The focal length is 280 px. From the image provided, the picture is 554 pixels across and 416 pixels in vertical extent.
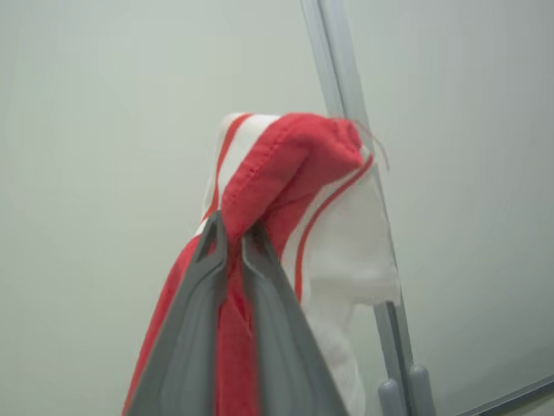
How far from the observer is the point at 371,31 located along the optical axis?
0.483m

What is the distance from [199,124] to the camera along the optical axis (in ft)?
1.377

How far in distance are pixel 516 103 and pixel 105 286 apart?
0.803m

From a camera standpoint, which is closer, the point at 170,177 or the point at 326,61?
the point at 170,177

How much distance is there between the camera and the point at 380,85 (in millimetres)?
495

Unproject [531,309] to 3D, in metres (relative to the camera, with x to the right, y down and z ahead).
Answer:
(0.532, 0.213, 0.639)

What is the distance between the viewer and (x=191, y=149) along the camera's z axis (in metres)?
0.419

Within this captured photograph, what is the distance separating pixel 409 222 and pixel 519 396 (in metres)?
0.477

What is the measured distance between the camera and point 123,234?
15.96 inches

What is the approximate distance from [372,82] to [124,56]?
399mm

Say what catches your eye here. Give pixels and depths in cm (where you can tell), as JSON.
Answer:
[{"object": "garment", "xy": [299, 168]}, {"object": "pale wall", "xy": [17, 145], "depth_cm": 35.4}]

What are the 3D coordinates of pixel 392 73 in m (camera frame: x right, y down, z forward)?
(0.196, -0.231, 0.498)

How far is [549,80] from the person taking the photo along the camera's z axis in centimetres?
58.3

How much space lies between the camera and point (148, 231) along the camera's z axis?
414mm

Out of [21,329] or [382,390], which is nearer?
[21,329]

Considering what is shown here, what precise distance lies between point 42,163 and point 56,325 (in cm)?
24.8

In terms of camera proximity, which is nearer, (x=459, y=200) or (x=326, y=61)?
(x=326, y=61)

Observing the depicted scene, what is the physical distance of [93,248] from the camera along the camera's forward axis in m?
0.396
